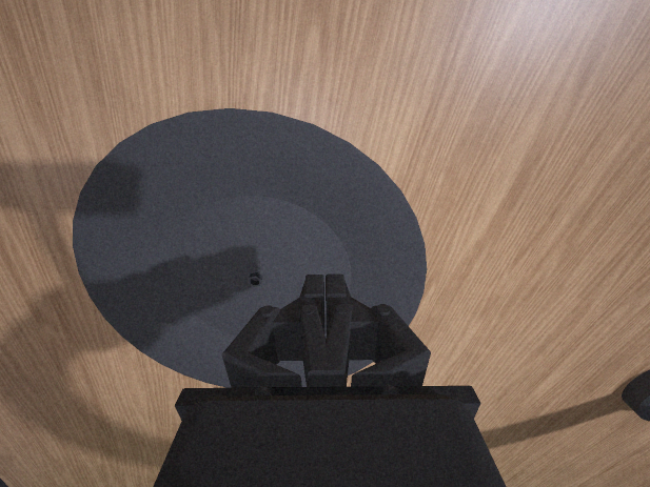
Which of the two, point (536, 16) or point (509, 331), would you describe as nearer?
point (536, 16)

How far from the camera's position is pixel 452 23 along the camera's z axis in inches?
5.27

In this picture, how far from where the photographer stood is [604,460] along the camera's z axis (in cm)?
39.6

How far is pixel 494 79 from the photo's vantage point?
147 mm

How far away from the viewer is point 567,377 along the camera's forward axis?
0.289 m

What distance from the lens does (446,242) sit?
0.199 metres

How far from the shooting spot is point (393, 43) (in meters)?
0.137

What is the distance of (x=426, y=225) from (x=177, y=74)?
17.8 centimetres

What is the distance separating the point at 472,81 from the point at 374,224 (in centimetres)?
9.5

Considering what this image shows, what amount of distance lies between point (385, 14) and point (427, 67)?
0.034 meters

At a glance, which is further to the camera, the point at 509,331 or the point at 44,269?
the point at 509,331

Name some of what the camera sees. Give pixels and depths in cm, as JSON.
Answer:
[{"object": "plate", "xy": [234, 222], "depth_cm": 18.1}, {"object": "nut", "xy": [255, 282], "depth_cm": 20.5}]

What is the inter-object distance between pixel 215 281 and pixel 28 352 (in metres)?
0.211

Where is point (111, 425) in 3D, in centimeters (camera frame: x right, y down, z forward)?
(-25.6, 21.7, 31.3)

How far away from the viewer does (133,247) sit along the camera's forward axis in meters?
0.180

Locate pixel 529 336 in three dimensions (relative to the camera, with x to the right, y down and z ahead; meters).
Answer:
(0.193, 0.087, 0.254)

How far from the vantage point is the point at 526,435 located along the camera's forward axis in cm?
35.3

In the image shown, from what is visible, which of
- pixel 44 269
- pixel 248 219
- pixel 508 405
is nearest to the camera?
pixel 248 219
